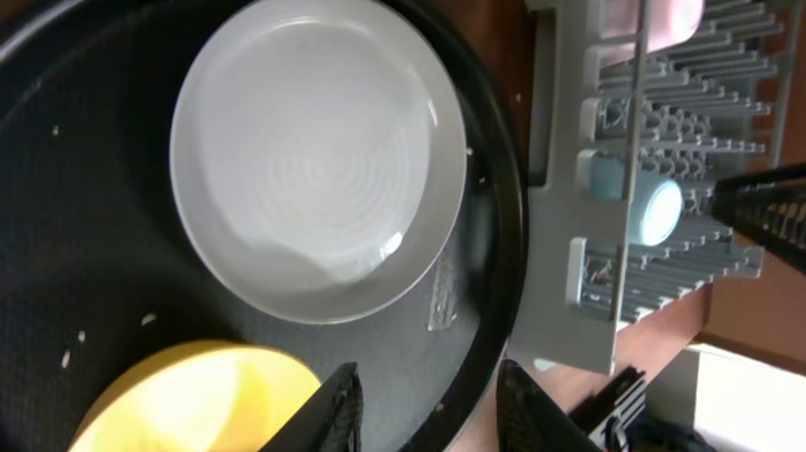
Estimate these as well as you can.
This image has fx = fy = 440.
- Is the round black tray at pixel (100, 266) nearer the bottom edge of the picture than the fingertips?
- No.
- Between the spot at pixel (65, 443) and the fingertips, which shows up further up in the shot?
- In the shot, the fingertips appear further up.
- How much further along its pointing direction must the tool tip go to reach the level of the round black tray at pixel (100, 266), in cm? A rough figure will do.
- Projected onto the approach axis, the distance from the fingertips to the round black tray at pixel (100, 266) comes to 10 cm.
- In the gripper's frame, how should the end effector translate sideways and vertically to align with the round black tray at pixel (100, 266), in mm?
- In the gripper's frame, pointing the fingers straight at the round black tray at pixel (100, 266) calls for a shift of 152 mm to the left and 31 mm down.
